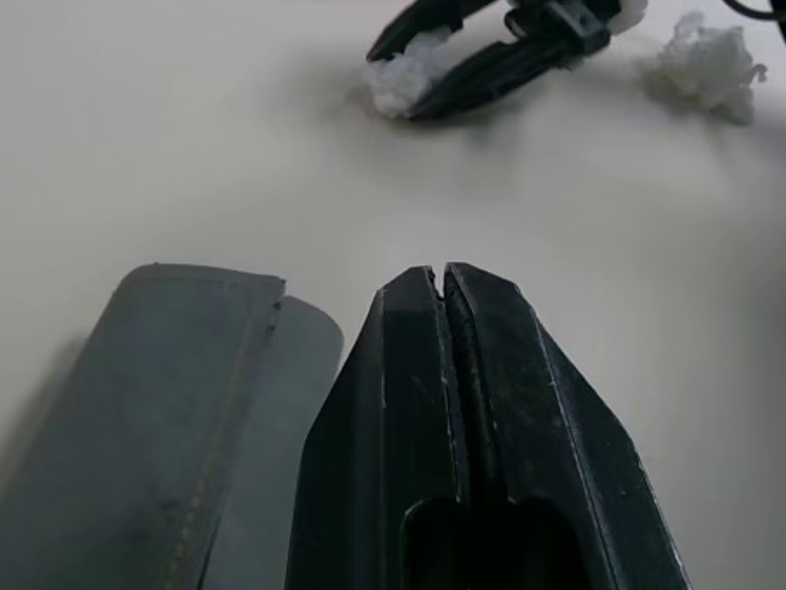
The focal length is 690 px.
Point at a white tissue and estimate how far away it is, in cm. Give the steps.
Position in the image: (707, 70)
Edges: (664, 49), (754, 80)
Size in the image = √((754 - 664)² + (80 - 49)²) = 95 px
Real size ≈ 4.9 cm
Distance = focal length · real size / size in the image = 690 · 4.9 / 95 = 35.6 cm
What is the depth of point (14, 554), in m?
0.13
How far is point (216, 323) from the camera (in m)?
0.17
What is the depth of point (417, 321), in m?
0.07
